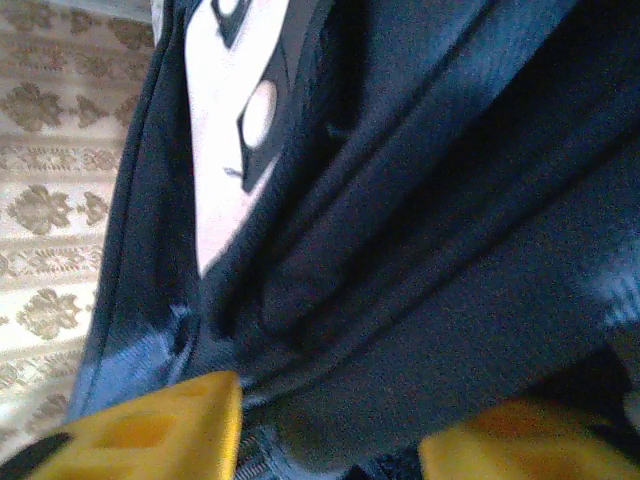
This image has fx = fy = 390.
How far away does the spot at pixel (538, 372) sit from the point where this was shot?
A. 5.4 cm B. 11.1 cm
A
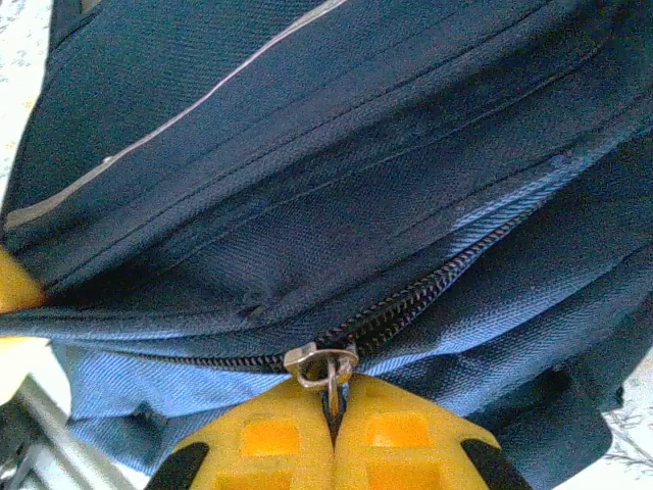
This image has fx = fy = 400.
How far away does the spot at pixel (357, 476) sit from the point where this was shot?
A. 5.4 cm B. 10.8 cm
A
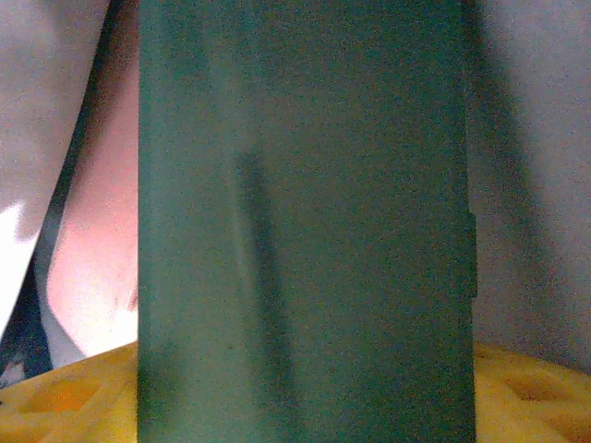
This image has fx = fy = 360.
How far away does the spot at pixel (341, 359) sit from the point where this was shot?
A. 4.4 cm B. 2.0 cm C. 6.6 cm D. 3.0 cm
C
